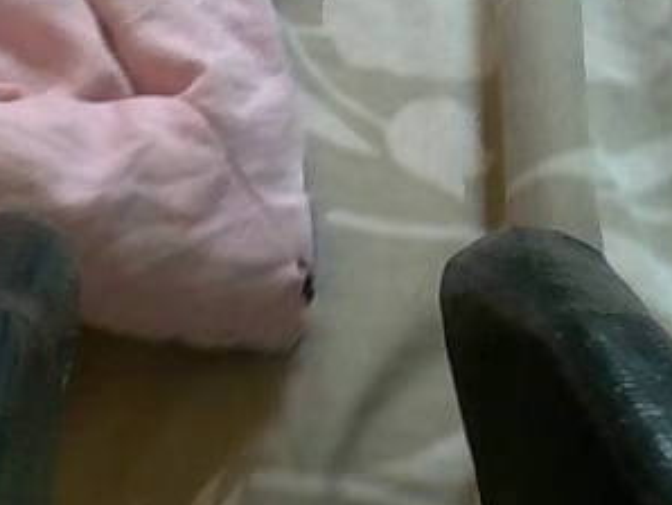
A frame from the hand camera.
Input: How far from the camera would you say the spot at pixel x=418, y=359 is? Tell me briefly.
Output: In this image, the depth of the spot at pixel x=418, y=359 is roughly 21.5 cm.
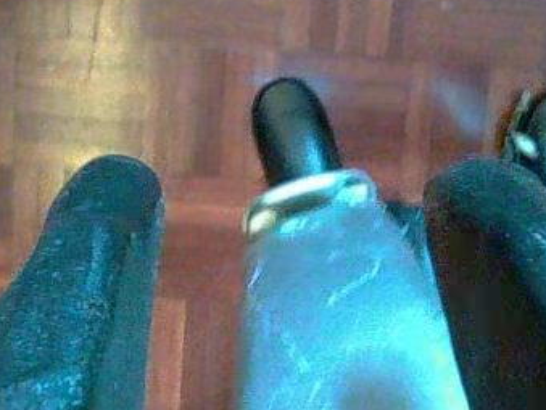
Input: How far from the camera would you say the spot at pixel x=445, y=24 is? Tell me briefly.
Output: In this image, the depth of the spot at pixel x=445, y=24 is roughly 63.2 cm.
